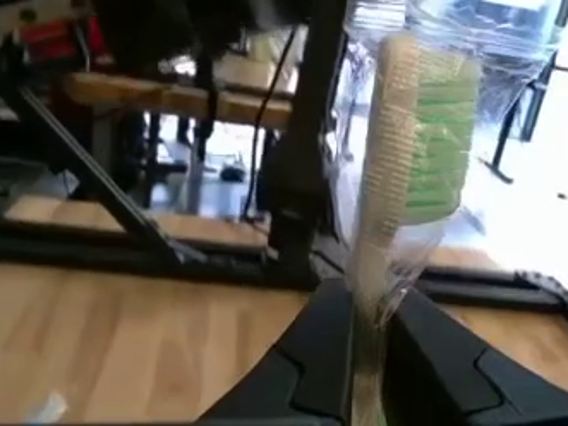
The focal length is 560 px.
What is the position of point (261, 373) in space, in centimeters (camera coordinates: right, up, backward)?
(-0.3, -2.0, -6.9)

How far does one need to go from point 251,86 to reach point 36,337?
1.237 metres

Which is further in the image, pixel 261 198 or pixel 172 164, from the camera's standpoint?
pixel 172 164

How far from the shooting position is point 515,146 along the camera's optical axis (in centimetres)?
456.9

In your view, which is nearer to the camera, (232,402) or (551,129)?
(232,402)

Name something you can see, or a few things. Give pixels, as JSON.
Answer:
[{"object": "plastic-wrapped green toothbrush", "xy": [412, 97]}]

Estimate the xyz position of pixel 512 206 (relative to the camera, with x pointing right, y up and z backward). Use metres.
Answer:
(1.491, 0.040, -3.559)

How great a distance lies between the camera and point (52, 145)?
0.586 m

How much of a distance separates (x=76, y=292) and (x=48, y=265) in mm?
63

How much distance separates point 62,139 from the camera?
584mm

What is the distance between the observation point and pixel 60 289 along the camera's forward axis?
0.586 meters

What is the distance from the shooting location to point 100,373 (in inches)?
18.95

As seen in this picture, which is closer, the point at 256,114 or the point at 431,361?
the point at 431,361

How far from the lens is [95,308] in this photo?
566mm

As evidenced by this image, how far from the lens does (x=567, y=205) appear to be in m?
3.736

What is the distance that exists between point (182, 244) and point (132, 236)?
65 mm

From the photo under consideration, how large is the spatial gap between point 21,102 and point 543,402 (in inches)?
23.54

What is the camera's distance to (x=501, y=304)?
2.222 feet
